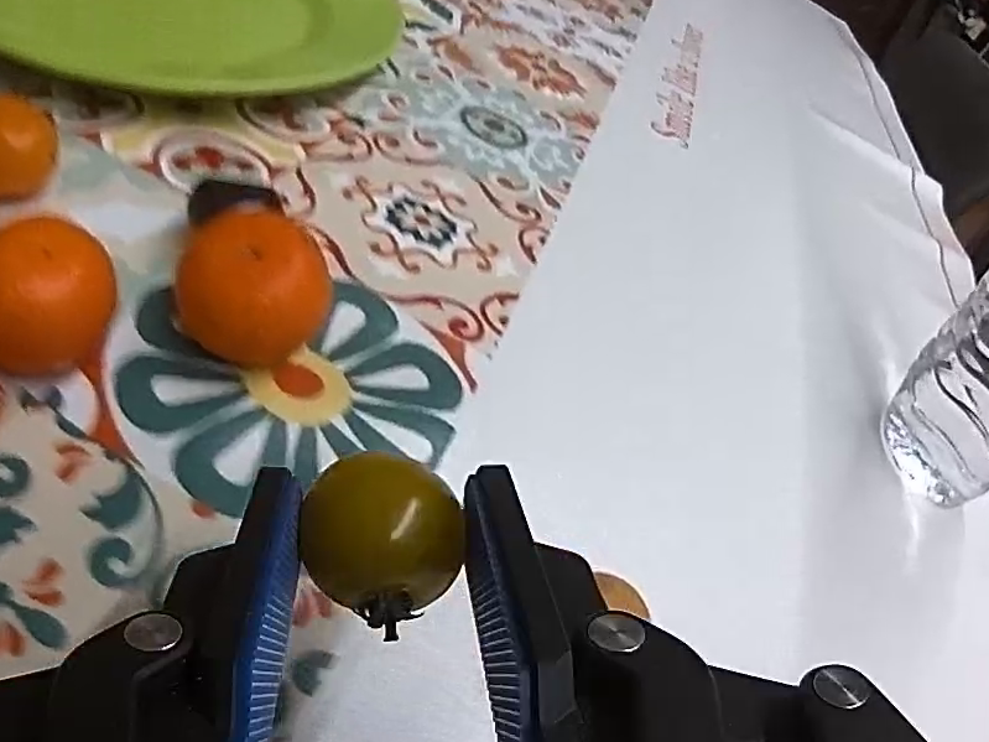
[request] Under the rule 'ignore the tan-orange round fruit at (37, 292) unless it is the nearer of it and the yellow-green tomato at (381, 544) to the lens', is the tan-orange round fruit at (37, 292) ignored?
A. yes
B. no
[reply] A. yes
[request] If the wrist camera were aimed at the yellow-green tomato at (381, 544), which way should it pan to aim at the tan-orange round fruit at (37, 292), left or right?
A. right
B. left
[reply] B. left
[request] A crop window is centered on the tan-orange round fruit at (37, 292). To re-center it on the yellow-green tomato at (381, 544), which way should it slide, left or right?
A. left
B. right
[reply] B. right
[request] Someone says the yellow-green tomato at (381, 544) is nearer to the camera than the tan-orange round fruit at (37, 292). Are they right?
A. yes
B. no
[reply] A. yes
